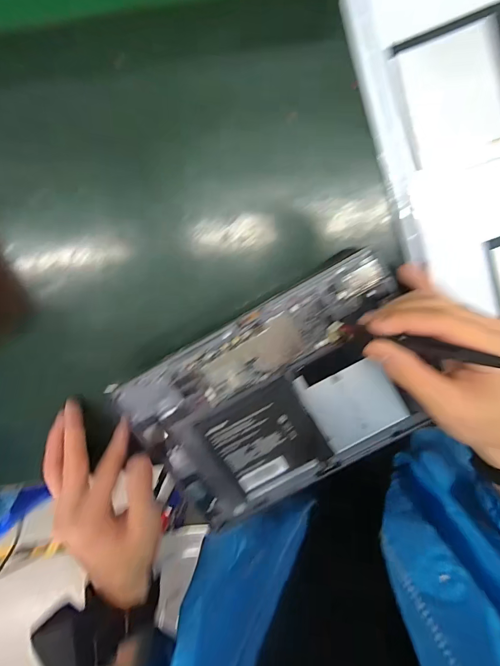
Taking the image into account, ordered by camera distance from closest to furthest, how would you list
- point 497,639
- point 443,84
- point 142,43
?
point 497,639 < point 443,84 < point 142,43

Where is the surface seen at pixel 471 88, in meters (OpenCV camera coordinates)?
(0.169, -0.187, 0.214)

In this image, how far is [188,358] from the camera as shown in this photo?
0.990ft

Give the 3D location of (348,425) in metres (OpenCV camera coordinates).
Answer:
(0.093, 0.082, 0.307)

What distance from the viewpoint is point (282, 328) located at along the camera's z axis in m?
0.29

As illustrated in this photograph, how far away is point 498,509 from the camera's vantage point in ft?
0.92

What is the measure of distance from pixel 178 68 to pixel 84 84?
4.85 inches

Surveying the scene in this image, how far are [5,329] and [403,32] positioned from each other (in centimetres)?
47.2

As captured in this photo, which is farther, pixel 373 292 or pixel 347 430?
pixel 347 430

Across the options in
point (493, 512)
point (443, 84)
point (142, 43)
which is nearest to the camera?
point (443, 84)

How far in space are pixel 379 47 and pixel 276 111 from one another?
12.20 inches

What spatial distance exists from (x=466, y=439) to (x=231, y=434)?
19.1 cm

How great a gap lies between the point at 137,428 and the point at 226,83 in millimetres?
462

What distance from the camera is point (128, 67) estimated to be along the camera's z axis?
1.249 feet

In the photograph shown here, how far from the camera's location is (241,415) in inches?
12.37

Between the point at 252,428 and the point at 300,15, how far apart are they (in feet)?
1.78

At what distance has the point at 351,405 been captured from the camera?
301 mm

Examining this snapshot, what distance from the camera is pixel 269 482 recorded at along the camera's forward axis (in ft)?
1.09

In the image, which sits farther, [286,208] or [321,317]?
[286,208]

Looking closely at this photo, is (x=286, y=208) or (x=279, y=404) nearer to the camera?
(x=279, y=404)

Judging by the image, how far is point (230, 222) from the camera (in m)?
0.56

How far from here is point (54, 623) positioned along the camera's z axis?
1.034 feet

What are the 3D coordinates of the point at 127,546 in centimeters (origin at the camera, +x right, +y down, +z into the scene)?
(-9.6, 17.1, 31.2)
